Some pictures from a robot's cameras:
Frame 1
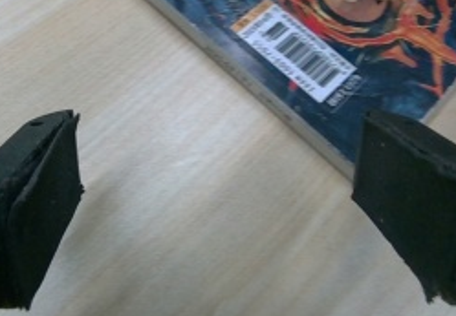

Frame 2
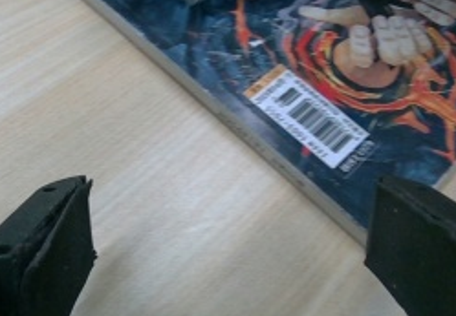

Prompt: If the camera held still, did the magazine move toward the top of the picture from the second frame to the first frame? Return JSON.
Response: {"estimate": "yes"}

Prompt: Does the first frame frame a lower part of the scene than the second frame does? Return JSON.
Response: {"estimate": "yes"}

